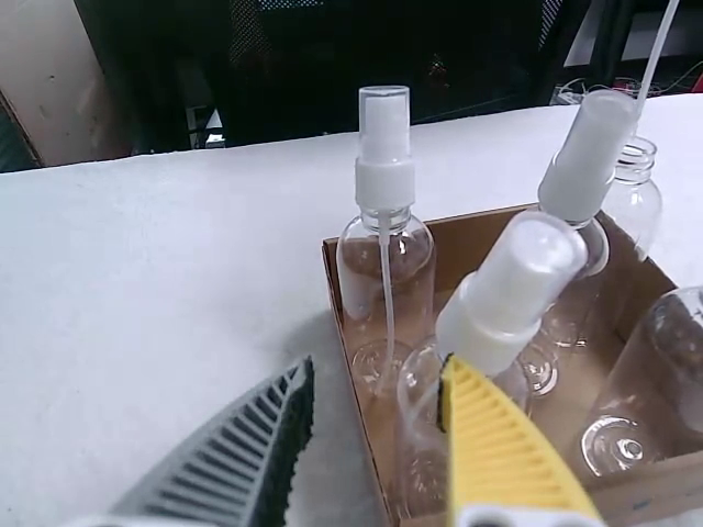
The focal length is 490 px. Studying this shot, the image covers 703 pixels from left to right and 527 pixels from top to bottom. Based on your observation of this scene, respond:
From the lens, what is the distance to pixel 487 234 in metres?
0.293

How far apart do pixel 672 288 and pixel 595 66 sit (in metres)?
2.363

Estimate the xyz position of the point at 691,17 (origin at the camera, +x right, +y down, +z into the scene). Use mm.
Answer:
(1389, -1018, 2013)

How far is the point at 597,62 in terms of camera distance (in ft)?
7.236

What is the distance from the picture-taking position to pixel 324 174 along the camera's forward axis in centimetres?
43.7

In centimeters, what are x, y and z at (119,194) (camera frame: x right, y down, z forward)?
(-20.4, -6.1, 43.2)

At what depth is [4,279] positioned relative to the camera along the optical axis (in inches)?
14.00

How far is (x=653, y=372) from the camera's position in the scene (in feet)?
0.581

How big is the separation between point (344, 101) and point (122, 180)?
29.6 cm

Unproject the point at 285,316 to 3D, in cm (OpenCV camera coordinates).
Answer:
(-4.3, 3.3, 31.3)

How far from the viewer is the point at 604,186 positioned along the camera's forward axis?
0.175 metres

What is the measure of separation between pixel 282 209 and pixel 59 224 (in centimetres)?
18.2

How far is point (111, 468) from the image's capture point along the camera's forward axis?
24.3cm

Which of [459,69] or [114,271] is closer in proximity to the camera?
[114,271]

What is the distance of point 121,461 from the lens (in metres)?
0.246

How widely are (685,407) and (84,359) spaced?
30.2cm

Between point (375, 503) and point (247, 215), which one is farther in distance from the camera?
point (247, 215)

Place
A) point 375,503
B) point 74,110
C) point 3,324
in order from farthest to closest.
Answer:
1. point 74,110
2. point 3,324
3. point 375,503

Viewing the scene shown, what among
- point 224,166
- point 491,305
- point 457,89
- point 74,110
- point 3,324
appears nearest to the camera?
point 491,305

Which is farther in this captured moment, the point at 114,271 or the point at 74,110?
the point at 74,110

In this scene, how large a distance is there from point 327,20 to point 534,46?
10.37 inches

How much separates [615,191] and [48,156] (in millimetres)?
1181

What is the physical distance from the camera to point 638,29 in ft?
6.954
